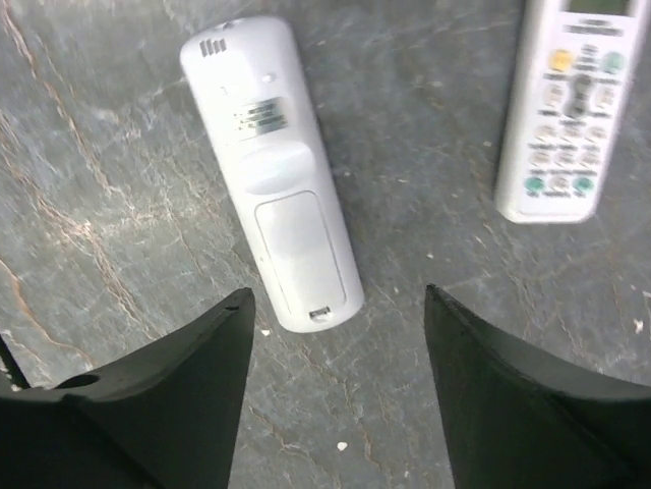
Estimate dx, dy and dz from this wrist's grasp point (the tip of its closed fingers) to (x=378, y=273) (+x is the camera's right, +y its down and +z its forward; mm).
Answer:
(24, -2, 83)

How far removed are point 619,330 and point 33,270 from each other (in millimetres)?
332

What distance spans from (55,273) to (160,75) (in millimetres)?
106

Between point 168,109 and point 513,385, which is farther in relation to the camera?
point 168,109

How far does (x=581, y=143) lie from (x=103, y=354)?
10.05 inches

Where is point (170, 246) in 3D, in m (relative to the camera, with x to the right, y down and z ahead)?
(-0.074, 0.001, 0.213)

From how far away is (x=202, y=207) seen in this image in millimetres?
207

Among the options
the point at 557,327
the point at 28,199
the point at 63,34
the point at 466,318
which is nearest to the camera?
the point at 466,318

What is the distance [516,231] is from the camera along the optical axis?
0.233 meters

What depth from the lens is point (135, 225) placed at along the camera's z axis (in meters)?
0.207

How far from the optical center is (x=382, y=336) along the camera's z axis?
24.8cm

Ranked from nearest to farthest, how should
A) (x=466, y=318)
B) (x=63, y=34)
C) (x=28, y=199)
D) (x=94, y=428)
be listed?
(x=94, y=428), (x=466, y=318), (x=63, y=34), (x=28, y=199)

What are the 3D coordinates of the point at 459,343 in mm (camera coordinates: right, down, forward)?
(32, 24, 103)

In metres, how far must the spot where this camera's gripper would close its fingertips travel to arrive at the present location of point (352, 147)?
0.084

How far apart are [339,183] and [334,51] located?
5.8cm

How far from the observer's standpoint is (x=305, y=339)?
242mm

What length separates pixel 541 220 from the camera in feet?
0.682

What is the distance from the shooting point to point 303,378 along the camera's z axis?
25.2 centimetres

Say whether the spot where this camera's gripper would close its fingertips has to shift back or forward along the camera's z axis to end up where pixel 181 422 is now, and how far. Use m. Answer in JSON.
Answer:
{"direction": "back", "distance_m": 0.066}

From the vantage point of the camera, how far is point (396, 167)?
0.211 metres

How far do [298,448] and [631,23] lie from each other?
0.914ft

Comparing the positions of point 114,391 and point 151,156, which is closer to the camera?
point 114,391

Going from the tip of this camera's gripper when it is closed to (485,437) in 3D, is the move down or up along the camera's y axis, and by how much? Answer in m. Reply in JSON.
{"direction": "down", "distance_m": 0.020}

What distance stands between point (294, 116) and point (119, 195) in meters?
0.088

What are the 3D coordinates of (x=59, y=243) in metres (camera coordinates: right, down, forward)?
(-0.122, 0.000, 0.206)

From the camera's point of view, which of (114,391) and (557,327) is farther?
(557,327)

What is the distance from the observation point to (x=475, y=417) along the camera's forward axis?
91mm
